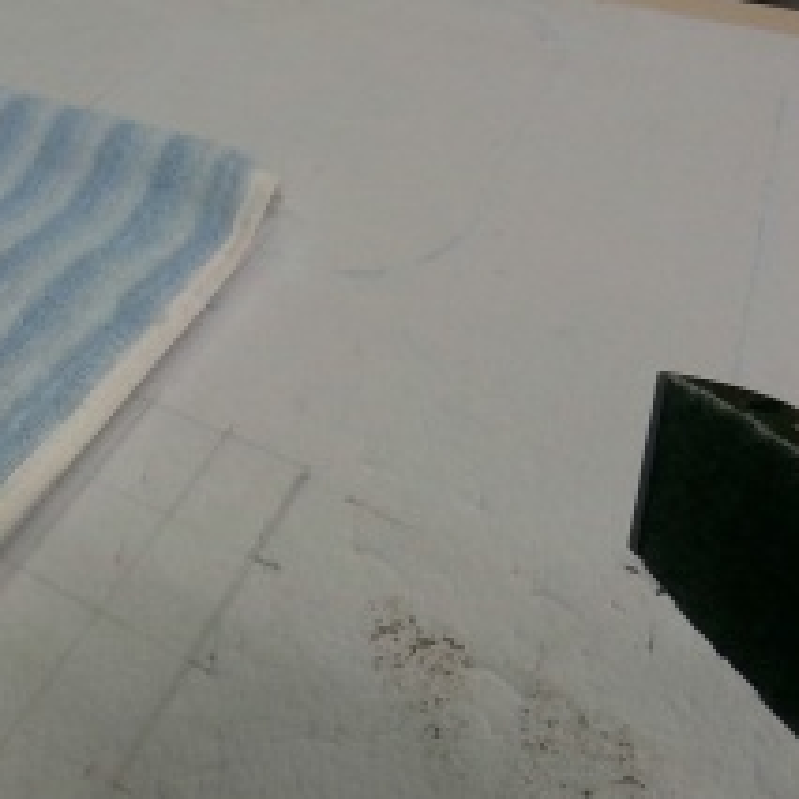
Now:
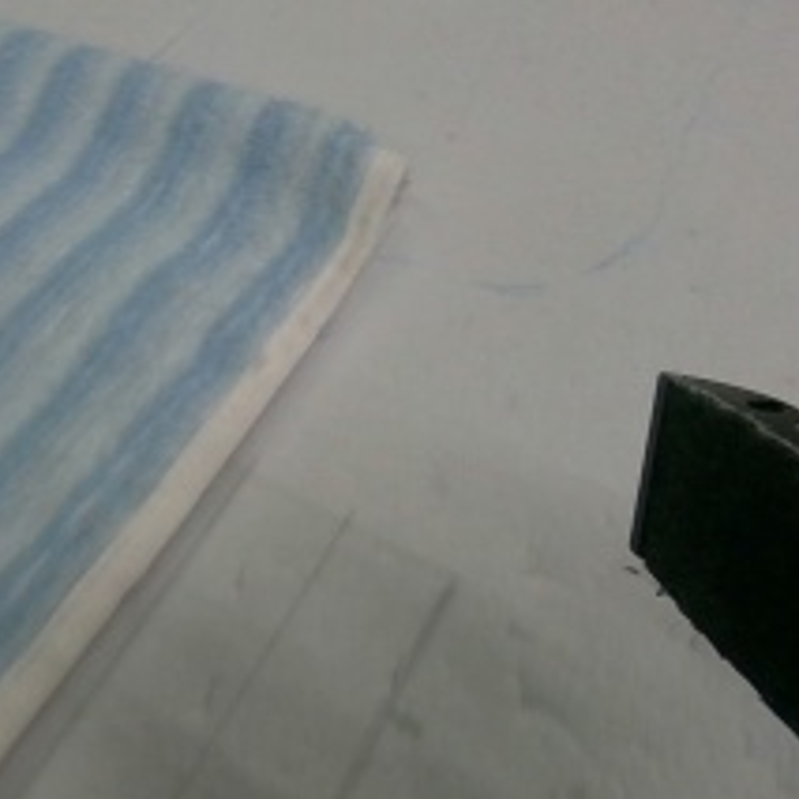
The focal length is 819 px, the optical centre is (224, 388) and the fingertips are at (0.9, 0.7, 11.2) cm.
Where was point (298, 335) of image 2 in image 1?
[193, 301]
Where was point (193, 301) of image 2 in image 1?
[111, 278]
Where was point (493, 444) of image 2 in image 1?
[342, 379]
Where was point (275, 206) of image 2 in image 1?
[178, 212]
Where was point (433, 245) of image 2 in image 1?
[301, 243]
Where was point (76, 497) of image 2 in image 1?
[14, 411]
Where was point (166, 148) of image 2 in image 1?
[92, 170]
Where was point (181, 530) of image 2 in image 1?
[100, 436]
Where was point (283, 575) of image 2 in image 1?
[177, 473]
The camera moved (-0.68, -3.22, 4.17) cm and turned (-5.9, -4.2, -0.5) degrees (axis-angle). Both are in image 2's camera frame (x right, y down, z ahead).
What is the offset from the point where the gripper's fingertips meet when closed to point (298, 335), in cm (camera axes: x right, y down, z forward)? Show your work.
In image 1: (193, 301)
Lens distortion: small
Corrected for the turn = (193, 301) rotated by (5.9, 4.2, 0.5) degrees = (254, 214)
Disparity in y = 214 − 335 = -121 px
Pixels from centre = 214 − 388 = -174 px
Depth = (focal length × move down − pixels from centre × move ahead) ÷ disparity = (819 × (-3.22) − (-174) × 4.17) ÷ (-121) = (-2637.18 − (-725.58)) ÷ (-121) = -1911.6 ÷ (-121) = 15.8 cm
Right of the camera = (x − centre x) × depth ÷ focal length = (298 − 224) × 15.8 ÷ 819 = 1.4 cm
Down from the camera = (y − centre y) × depth ÷ focal length = (335 − 388) × 15.8 ÷ 819 = -1.0 cm
Offset = (right, down, depth) − fingertips = (1.4, -1.0, 15.8) − (0.9, 0.7, 11.2) = (0.5, -1.7, 4.6) cm
Between the fingers? no
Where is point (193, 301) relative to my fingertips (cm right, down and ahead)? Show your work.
In image 1: (111, 278)
Lens distortion: small
Corrected for the turn = (111, 278) rotated by (5.9, 4.2, 0.5) degrees = (171, 191)
Disparity in y = 191 − 301 = -110 px
Pixels from centre = 191 − 388 = -197 px
Depth = (focal length × move down − pixels from centre × move ahead) ÷ disparity = (819 × (-3.22) − (-197) × 4.17) ÷ (-110) = (-2637.18 − (-821.49)) ÷ (-110) = -1815.69 ÷ (-110) = 16.5 cm
Right of the camera = (x − centre x) × depth ÷ focal length = (193 − 224) × 16.5 ÷ 819 = -0.6 cm
Down from the camera = (y − centre y) × depth ÷ focal length = (301 − 388) × 16.5 ÷ 819 = -1.8 cm
Offset = (right, down, depth) − fingertips = (-0.6, -1.8, 16.5) − (0.9, 0.7, 11.2) = (-1.5, -2.5, 5.3) cm
Between the fingers? no
